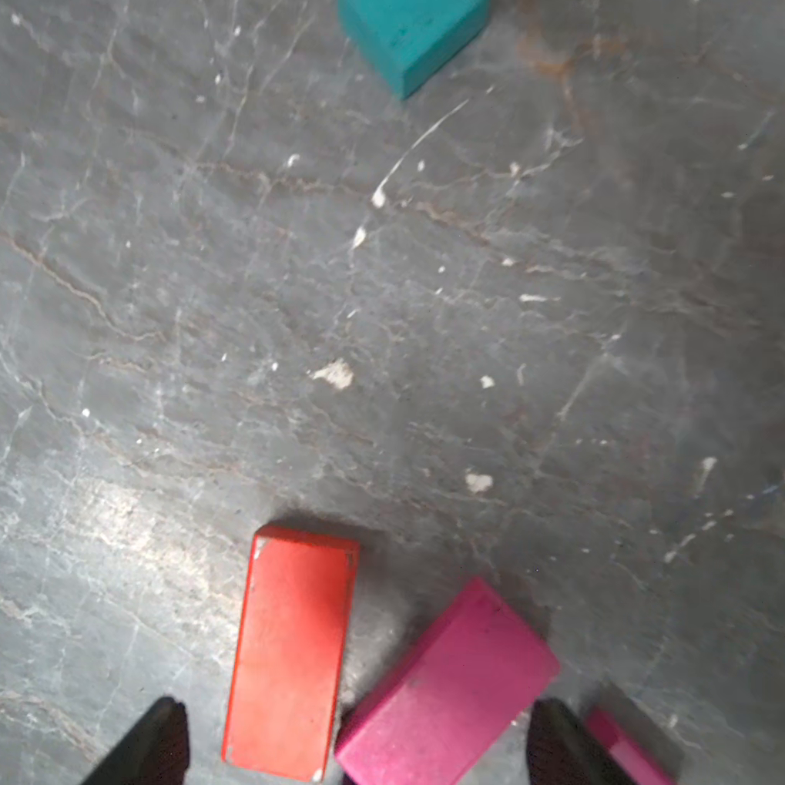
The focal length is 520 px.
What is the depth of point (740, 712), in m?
0.146
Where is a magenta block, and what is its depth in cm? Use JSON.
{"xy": [481, 666], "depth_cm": 13.7}
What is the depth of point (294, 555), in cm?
14.0
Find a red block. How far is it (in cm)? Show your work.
Position in the image: (302, 567)
Opposite edges: (238, 646), (341, 661)
Span in the image = √((341 − 238)² + (661 − 646)²) = 104 px
True span ≈ 2.8 cm
Depth = focal length × true span / span in the image = 520 × 2.8 / 104 = 14.0 cm
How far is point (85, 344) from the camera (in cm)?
15.9
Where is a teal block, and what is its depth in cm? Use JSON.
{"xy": [415, 8], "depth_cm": 13.5}
